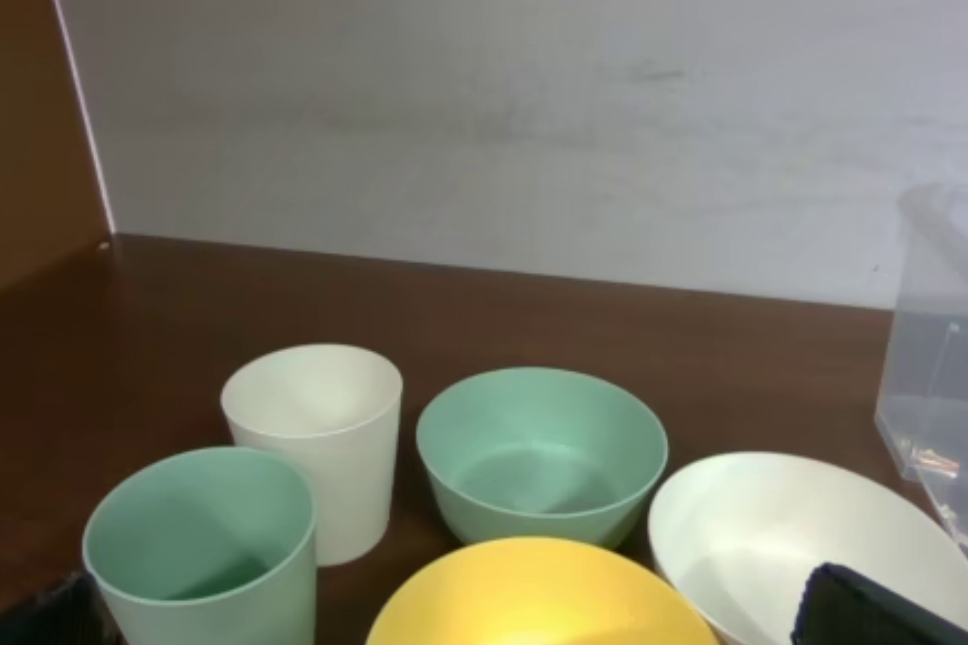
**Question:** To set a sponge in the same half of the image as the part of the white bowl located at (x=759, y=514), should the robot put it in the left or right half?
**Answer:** Right

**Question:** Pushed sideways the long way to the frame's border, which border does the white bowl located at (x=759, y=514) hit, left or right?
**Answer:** Left

